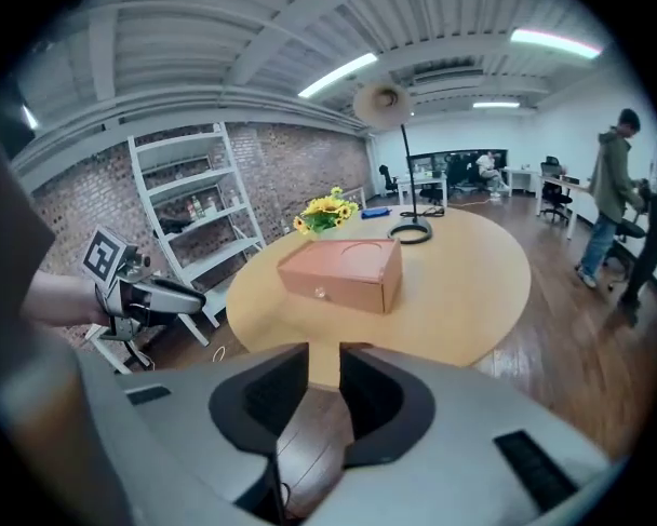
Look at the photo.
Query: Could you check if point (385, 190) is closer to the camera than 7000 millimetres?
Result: Yep.
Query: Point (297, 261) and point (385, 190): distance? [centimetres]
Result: 495.1 centimetres.
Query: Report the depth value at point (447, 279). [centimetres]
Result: 26.4 centimetres.
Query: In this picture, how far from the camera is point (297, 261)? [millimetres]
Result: 342 millimetres.
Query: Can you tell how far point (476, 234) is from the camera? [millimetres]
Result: 361 millimetres.
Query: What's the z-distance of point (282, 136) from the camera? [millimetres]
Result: 2312 millimetres.
